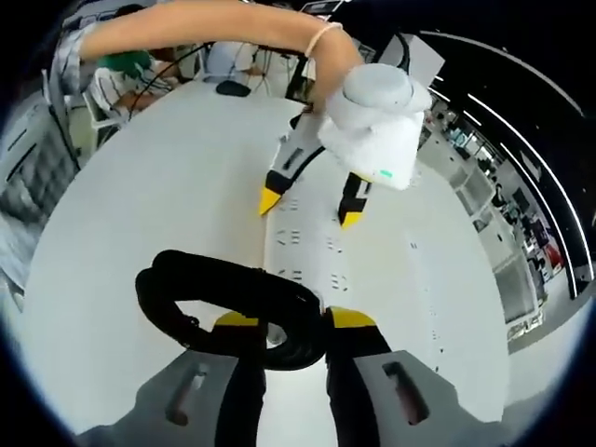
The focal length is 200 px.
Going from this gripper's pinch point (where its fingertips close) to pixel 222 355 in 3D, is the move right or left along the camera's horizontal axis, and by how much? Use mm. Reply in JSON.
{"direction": "left", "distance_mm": 41}

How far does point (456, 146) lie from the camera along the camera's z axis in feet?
8.135

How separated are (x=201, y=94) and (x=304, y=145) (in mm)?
452

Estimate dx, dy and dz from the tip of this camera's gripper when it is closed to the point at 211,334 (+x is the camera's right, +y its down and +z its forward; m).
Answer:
(-0.050, -0.005, -0.055)

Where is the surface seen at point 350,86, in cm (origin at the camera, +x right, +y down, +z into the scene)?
(2.8, -7.1, 8.2)

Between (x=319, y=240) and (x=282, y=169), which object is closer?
(x=282, y=169)

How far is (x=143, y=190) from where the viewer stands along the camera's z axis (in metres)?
0.204

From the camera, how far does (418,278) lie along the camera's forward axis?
0.942 ft

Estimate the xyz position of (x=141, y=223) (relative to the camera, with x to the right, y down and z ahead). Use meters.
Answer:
(-0.184, 0.002, 0.180)

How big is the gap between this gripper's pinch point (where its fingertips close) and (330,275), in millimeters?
75

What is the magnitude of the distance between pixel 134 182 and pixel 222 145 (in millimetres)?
162

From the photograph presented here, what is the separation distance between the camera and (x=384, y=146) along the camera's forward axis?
101 mm

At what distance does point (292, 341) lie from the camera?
90 millimetres

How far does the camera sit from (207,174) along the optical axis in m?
0.258

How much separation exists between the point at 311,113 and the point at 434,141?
303.4 cm

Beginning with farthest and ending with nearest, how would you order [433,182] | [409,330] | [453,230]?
[433,182], [453,230], [409,330]

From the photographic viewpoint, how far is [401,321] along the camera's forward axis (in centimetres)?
22.7

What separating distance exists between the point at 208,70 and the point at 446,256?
1.683 m

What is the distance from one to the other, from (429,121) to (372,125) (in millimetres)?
3923

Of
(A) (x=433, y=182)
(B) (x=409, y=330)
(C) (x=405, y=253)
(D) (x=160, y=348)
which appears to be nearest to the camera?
(D) (x=160, y=348)

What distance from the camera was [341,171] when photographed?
379mm

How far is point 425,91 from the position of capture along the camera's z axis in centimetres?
7.1

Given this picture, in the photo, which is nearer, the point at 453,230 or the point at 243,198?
the point at 243,198

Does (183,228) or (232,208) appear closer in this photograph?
(183,228)

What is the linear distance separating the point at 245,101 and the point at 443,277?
64.3cm

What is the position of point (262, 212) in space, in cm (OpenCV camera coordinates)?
(-4.1, -1.1, 22.9)

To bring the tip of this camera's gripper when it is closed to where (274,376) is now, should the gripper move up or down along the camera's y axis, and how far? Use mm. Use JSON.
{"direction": "down", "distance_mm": 93}
